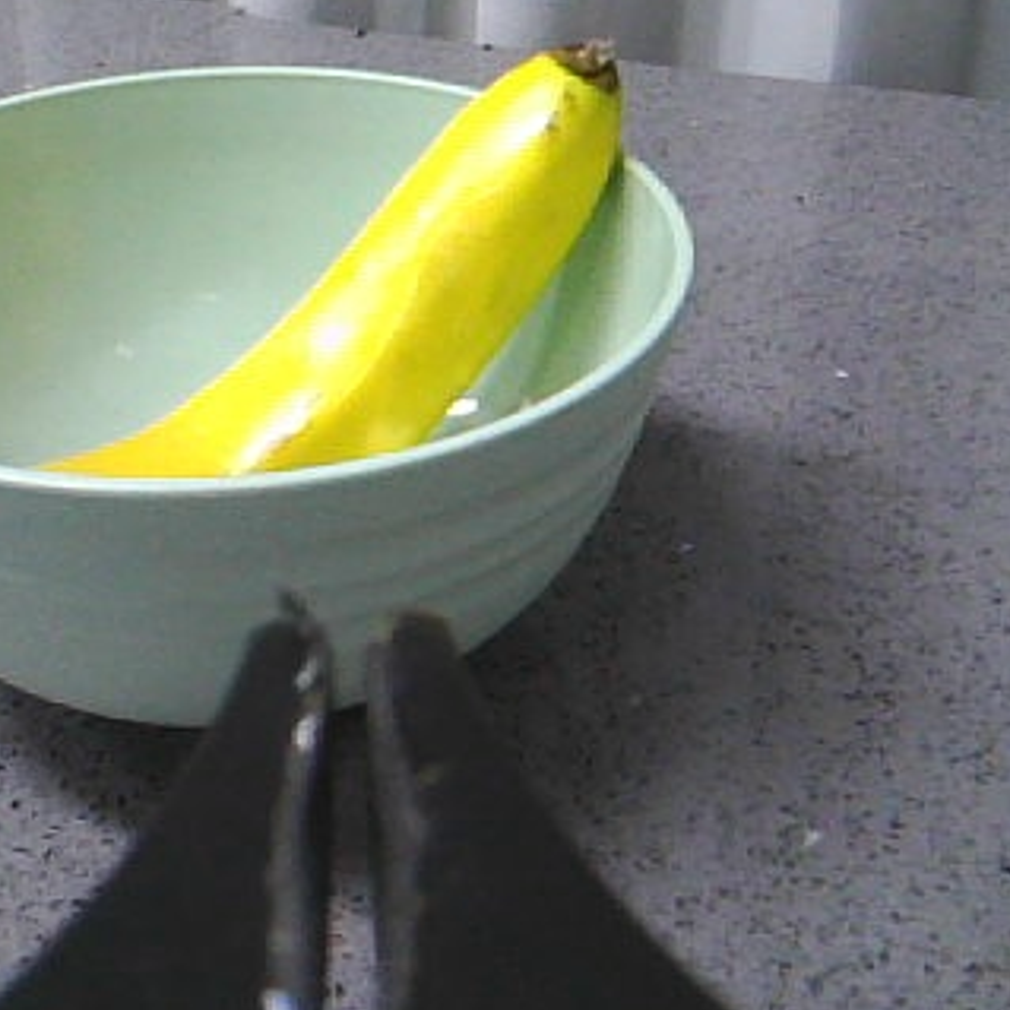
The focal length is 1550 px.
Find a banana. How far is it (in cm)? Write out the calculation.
Position in the image: (356, 378)
Edge pixels: (334, 264), (452, 401)
Apparent size = √((452 − 334)² + (401 − 264)²) = 181 px
True size ≈ 4.1 cm
Depth = focal length × true size ÷ apparent size = 1550 × 4.1 ÷ 181 = 35.1 cm
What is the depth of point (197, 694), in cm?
28.1
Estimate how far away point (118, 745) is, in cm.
32.2
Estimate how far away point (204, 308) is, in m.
0.415
